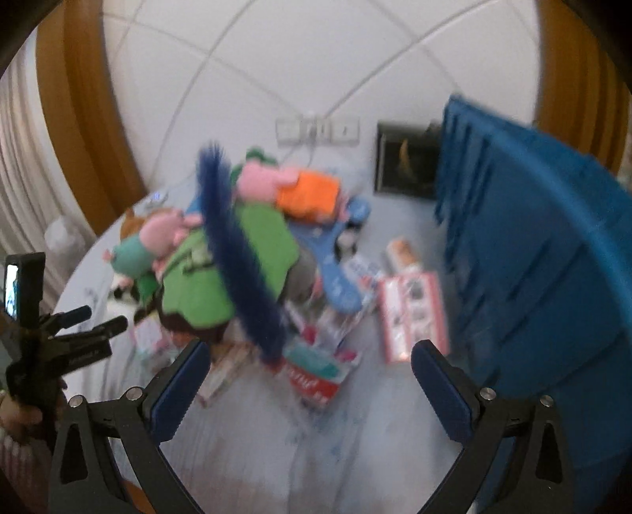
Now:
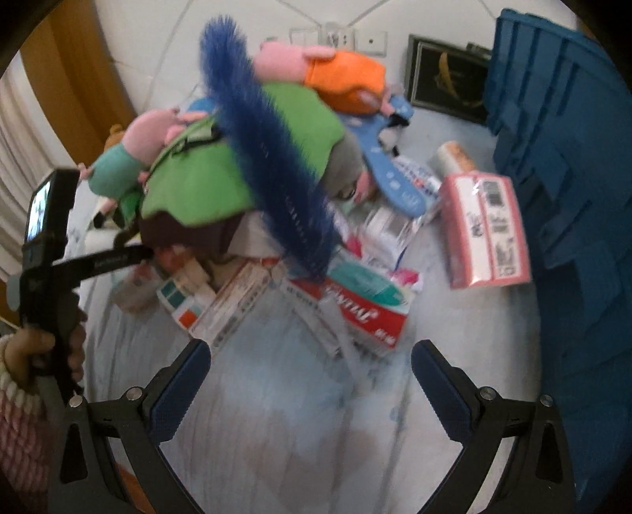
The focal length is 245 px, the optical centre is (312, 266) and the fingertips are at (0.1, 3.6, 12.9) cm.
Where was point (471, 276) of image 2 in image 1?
[390, 355]
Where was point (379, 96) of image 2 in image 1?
[332, 212]
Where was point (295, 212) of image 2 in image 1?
[260, 322]
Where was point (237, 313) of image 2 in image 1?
[227, 378]
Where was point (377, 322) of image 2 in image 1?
[316, 389]
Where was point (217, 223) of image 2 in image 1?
[214, 327]
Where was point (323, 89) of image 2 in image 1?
[289, 211]
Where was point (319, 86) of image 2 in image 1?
[286, 207]
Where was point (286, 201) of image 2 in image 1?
[255, 315]
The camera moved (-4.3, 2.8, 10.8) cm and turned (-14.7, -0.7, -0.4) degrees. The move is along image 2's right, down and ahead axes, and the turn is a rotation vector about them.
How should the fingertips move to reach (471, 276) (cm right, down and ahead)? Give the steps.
Match in image 1: (390, 355)
Lens distortion: too large to triangulate
Estimated depth ≈ 18.7 cm
Right of the camera ≈ 14.3 cm
Down from the camera ≈ 0.9 cm
From the fingertips = (right, down, depth) − fingertips = (14.3, 0.9, 18.7) − (0.1, 3.6, 12.9) = (14.2, -2.7, 5.8) cm
Would the fingertips close on that exact spot? no
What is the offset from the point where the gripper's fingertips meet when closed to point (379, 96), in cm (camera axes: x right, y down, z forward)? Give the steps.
Match in image 1: (332, 212)
Lens distortion: too large to triangulate
Estimated depth ≈ 22.1 cm
Right of the camera ≈ 7.6 cm
Down from the camera ≈ -19.3 cm
From the fingertips = (right, down, depth) − fingertips = (7.6, -19.3, 22.1) − (0.1, 3.6, 12.9) = (7.5, -22.9, 9.2) cm
Would the fingertips close on that exact spot? no
